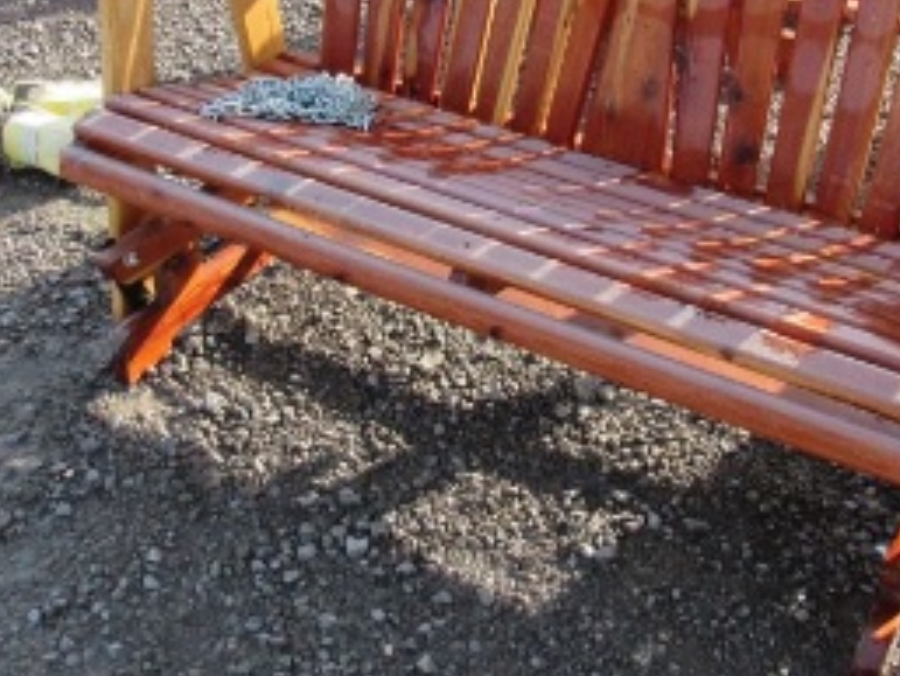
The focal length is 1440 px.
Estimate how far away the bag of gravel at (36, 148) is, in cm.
319.7
